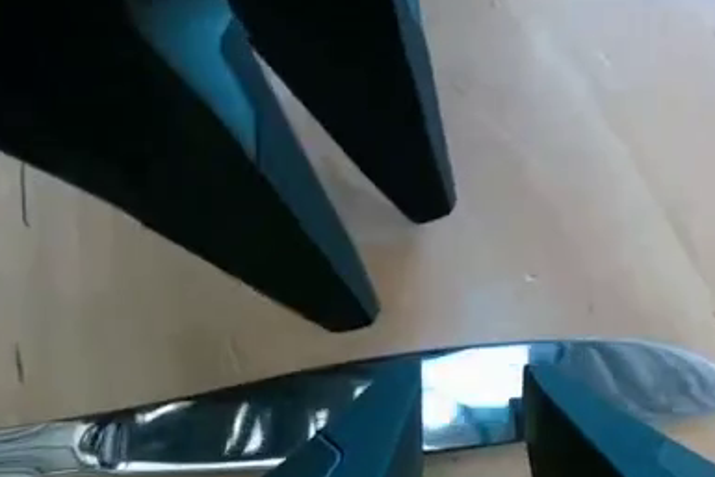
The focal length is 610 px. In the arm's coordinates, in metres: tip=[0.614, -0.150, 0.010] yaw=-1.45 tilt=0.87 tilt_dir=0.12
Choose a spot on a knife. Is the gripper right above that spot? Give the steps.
Knife: pixel (465, 394)
Where the gripper would land: (476, 403)
Offset right in the picture ~ -0.002 m
Offset up in the picture ~ 0.002 m
Picture right, in the arm's axes = (cos(yaw), sin(yaw)) = (cos(-1.45), sin(-1.45)) = (0.121, -0.993)
Picture up, in the arm's axes = (-sin(yaw), cos(yaw)) = (0.993, 0.121)
Move = offset right * picture right + offset up * picture up = -0.002 * (0.121, -0.993) + 0.002 * (0.993, 0.121) = (0.002, 0.002) m
Target = tip + move = (0.614, -0.150) + (0.002, 0.002) = (0.616, -0.148) m
Distance to move = sqrt(0.002**2 + 0.002**2) = 0.003 m
Lined up (within 0.02 m)? 0.003 < 0.02, so yes
